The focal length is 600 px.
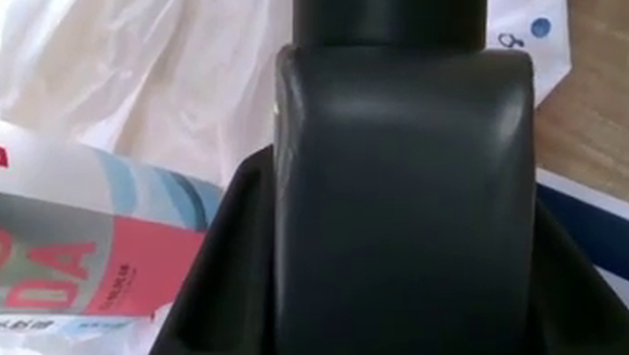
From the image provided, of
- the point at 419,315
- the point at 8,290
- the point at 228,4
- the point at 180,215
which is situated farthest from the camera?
the point at 228,4

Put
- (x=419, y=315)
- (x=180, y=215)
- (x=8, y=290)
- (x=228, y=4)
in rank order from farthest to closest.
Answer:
(x=228, y=4)
(x=180, y=215)
(x=8, y=290)
(x=419, y=315)

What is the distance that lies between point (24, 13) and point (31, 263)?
0.195 meters

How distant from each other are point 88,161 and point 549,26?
0.129 m

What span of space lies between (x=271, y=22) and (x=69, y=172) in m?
0.128

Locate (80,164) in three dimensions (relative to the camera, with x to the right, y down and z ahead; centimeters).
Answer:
(-6.3, -0.3, 16.2)

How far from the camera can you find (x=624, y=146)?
190mm

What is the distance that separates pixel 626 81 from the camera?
0.194 metres

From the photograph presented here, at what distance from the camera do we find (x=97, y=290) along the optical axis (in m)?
0.161

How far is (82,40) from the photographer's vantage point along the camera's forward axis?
29.8cm

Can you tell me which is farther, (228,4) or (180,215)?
(228,4)

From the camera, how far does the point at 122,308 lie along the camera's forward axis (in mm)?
171

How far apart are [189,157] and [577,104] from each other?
0.168 metres

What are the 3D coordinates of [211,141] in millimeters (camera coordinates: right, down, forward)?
(-47, -16, 273)

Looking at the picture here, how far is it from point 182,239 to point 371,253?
11.3 cm

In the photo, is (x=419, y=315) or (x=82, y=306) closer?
(x=419, y=315)

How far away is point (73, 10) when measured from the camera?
295 millimetres

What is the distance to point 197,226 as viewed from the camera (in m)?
0.190

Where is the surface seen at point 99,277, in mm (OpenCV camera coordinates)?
(-58, 27, 159)

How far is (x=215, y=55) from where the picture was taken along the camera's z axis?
0.926 feet

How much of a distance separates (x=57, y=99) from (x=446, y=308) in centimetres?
26.9

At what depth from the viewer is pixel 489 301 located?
81 millimetres
